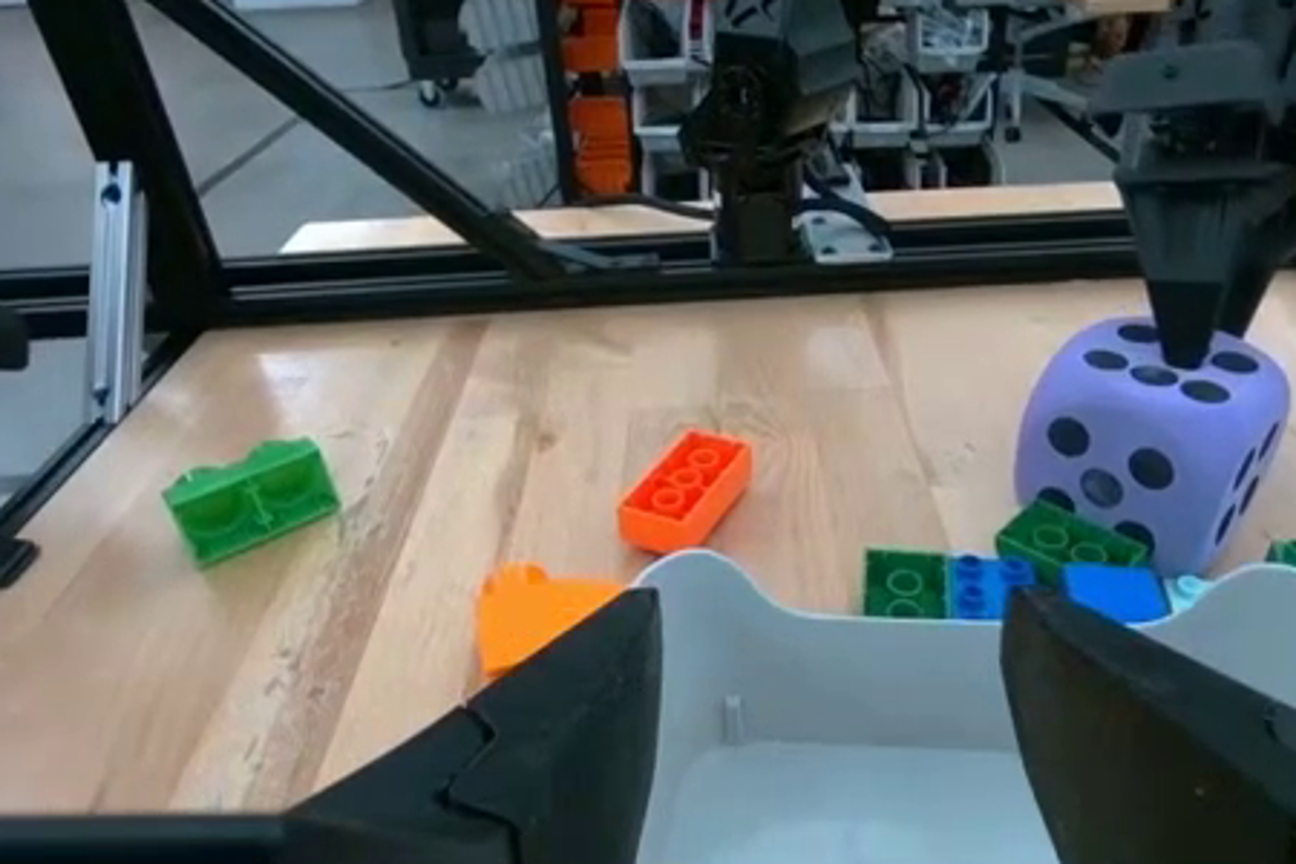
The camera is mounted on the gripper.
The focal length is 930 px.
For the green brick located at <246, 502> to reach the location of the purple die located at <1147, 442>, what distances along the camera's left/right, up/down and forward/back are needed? right 0.37 meters, up 0.02 meters and back 0.05 meters
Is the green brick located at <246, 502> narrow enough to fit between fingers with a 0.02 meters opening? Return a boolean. false
